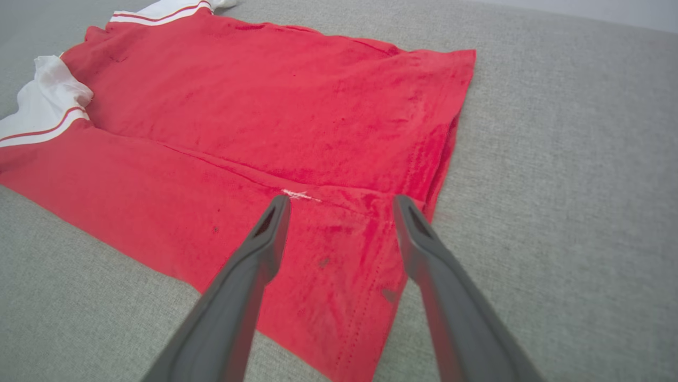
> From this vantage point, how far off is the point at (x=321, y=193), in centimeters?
16.7 centimeters
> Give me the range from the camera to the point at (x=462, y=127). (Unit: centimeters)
18.2 centimeters
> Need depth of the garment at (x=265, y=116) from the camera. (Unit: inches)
8.2 inches
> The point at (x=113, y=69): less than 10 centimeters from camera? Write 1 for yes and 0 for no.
0
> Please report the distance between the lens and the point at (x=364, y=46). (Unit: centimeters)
23.2 centimeters
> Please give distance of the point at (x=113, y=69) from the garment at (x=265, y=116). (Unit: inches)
8.4 inches
